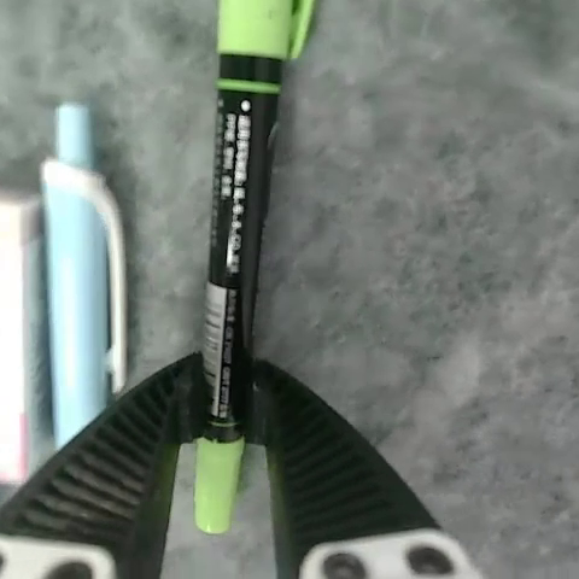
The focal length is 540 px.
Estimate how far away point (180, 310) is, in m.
0.115
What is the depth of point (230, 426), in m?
0.115
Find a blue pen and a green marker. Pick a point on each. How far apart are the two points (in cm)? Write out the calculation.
Blue pen: at (80, 278), depth: about 10.2 cm
Green marker: at (245, 217), depth: about 9.8 cm
Difference across the image: about 3.3 cm
Depth difference = 10.2 - 9.8 = 0.4 cm
Distance = sqrt(difference across the image^2 + depth difference^2) = sqrt(3.3^2 + 0.4^2) = 3.3 cm
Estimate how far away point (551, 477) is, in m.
0.128
